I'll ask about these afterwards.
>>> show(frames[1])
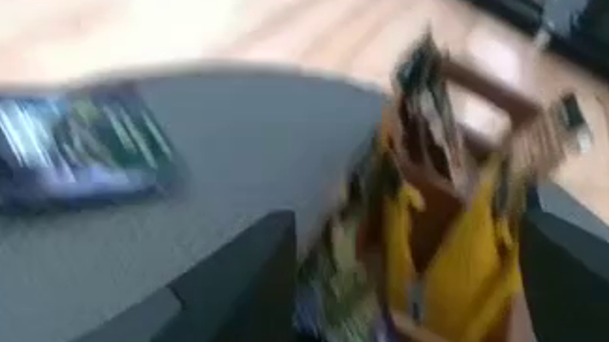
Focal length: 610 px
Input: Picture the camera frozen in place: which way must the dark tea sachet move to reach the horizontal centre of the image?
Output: right
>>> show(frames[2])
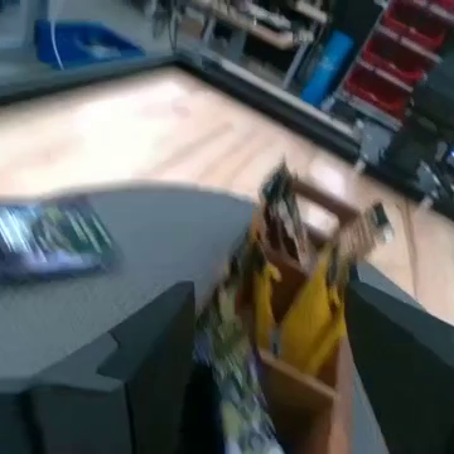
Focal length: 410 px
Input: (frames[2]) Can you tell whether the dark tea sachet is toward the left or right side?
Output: left
